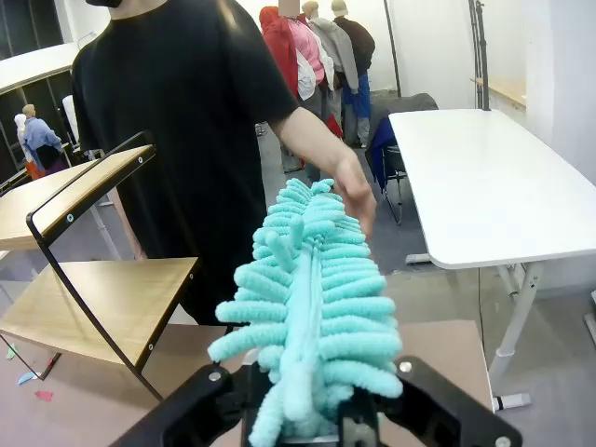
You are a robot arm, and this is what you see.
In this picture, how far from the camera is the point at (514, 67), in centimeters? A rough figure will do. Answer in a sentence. The estimated depth of the point at (514, 67) from the camera is 246 centimeters.
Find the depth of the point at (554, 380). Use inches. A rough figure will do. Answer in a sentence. The camera sees the point at (554, 380) at a depth of 40 inches.
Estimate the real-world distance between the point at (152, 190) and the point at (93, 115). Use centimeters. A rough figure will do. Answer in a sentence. From the point at (152, 190) to the point at (93, 115) it is 20 centimeters.
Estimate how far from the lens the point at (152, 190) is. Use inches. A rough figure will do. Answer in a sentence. Looking through the camera, the point at (152, 190) is about 24 inches away.
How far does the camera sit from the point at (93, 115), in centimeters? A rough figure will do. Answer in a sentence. The point at (93, 115) appears at a camera distance of 55 centimeters.
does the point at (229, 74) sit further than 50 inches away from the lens No.
